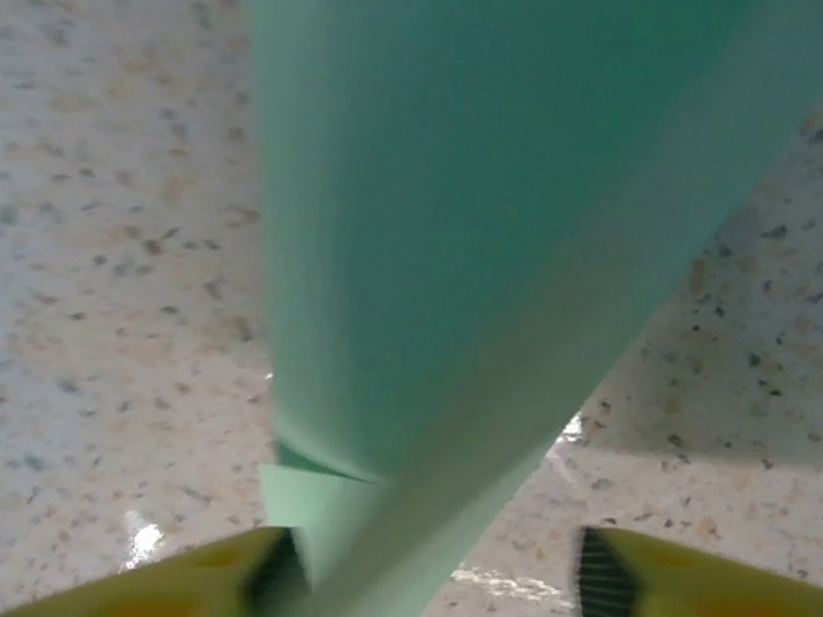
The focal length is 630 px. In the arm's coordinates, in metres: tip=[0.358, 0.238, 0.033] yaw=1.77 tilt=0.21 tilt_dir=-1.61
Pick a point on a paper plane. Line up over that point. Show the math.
Paper plane: at (460, 223)
Where the gripper would land: (462, 475)
Gap right in the picture ≈ 0.000 m
Gap up in the picture ≈ 0.046 m
Picture right, in the arm's axes = (cos(yaw), sin(yaw)) = (cos(1.77), sin(1.77)) = (-0.198, 0.980)
Picture up, in the arm's axes = (-sin(yaw), cos(yaw)) = (-0.980, -0.198)
Move = gap right · picture right + gap up · picture up = 0.000 · (-0.198, 0.980) + 0.046 · (-0.980, -0.198) = (-0.045, -0.009) m
Target = tip + move = (0.358, 0.238) + (-0.045, -0.009) = (0.313, 0.229) m
Distance to move = √((-0.045)² + (-0.009)²) = 0.046 m
Lined up before moving (within 0.02 m)? 0.046 ≥ 0.02, so no
